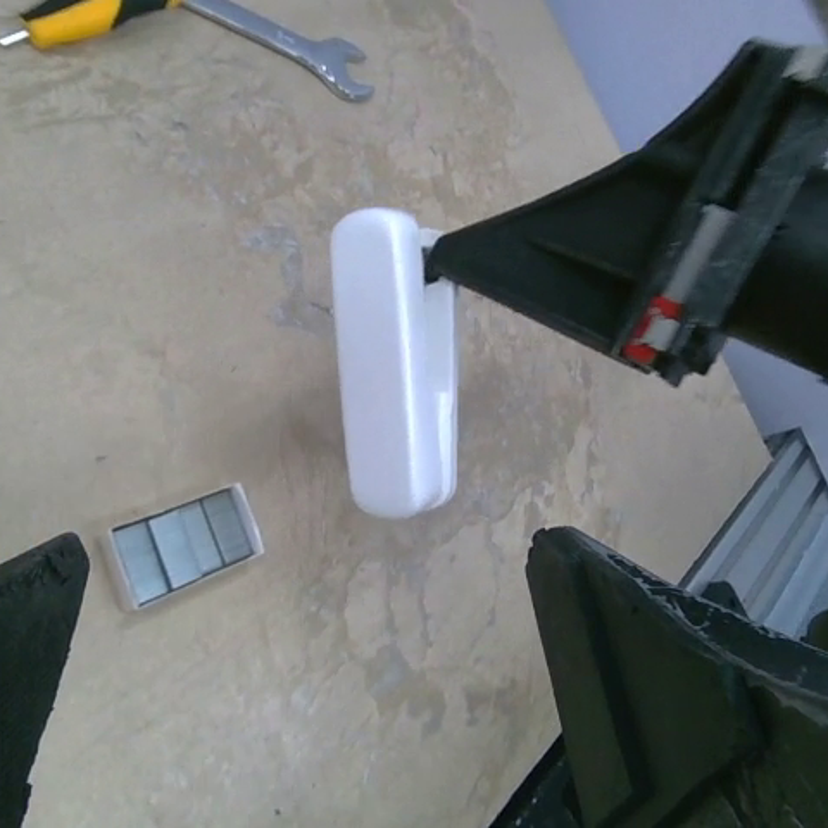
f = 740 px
What's the minimum gripper opening that fits around the opened stapler at pixel (395,364)? Give it in meters. Roughly is fine. Leave out the unit. -> 0.04
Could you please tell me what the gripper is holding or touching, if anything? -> One of the gripper's dark fingers is touching a white stapler.
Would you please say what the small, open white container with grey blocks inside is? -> A box of staples
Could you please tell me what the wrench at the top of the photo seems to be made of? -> The wrench seems to be made of shiny metal.
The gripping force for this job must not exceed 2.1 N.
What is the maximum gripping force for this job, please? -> 2.1 N
Work out how long the opened stapler at pixel (395,364) is. Give it in meters. Roughly is fine. Leave out the unit. -> 0.10
ok so the opened stapler at pixel (395,364) and the table at pixel (47,278), which one is further away from the camera in this shot -> table
